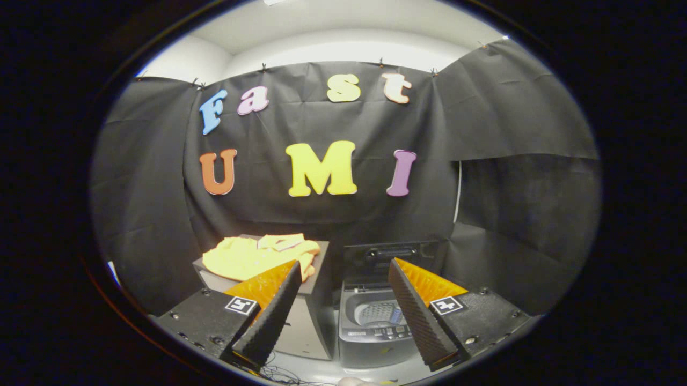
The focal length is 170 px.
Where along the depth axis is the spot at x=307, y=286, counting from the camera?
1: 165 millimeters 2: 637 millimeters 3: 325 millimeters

3

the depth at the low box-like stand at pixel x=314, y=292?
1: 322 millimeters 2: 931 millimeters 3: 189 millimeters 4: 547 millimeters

1

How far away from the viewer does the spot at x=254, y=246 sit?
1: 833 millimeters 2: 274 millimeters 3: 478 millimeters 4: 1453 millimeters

3

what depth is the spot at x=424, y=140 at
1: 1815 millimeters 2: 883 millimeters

2

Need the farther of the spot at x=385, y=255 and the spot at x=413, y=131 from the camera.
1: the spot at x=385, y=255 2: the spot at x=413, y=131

2

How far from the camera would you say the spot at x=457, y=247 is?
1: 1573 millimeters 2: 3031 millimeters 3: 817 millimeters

3

